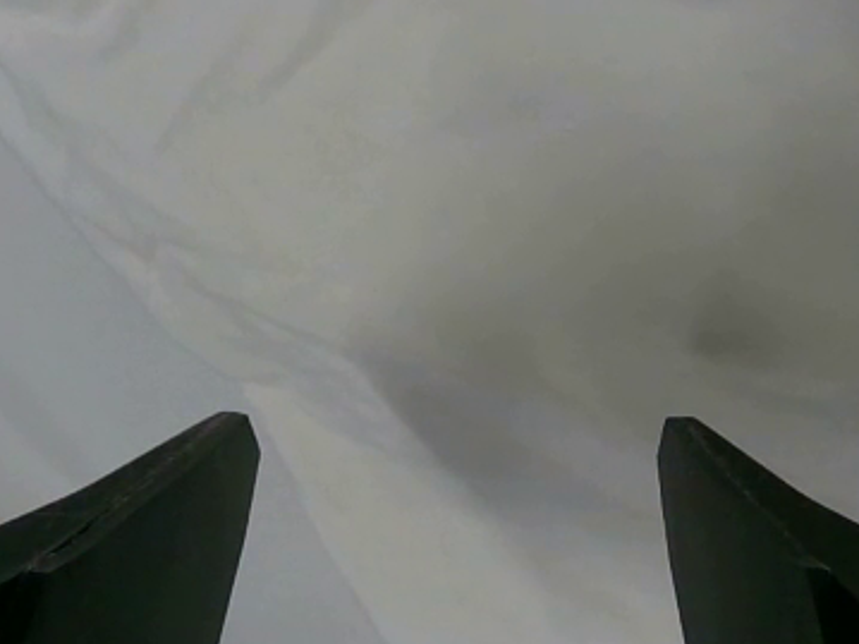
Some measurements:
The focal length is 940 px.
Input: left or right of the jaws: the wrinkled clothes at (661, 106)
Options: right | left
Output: right
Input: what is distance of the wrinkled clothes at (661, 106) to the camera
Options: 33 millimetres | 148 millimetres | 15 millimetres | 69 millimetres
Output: 148 millimetres
